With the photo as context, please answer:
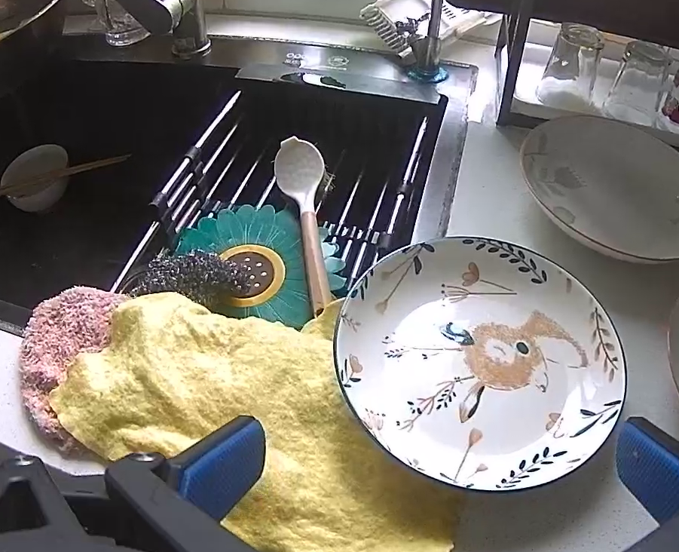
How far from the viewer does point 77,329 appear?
385 millimetres

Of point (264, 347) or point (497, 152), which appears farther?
point (497, 152)

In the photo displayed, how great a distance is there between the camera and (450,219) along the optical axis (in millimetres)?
459

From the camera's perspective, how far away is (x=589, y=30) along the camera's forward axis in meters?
0.519

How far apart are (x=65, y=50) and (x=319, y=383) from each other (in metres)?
0.634

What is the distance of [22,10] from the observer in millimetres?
673

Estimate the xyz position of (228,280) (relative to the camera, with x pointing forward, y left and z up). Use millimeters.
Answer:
(484, 96, -3)

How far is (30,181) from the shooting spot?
74.0cm

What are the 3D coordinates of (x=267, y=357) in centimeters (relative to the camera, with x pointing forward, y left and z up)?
(36.0, 4.7, -5.1)

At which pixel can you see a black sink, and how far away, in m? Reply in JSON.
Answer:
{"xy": [90, 151], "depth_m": 0.779}

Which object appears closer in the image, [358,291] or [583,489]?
[583,489]

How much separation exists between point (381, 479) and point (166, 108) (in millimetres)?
560

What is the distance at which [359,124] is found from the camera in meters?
0.605

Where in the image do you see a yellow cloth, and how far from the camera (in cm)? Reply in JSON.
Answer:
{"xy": [233, 400], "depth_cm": 33.6}

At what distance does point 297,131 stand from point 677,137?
0.416 meters

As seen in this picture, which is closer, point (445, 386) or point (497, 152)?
point (445, 386)

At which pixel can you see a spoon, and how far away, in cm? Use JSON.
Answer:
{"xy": [301, 173], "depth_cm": 57.5}

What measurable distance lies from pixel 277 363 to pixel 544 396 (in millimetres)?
174

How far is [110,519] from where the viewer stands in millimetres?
90

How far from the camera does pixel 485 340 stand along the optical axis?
14.79 inches
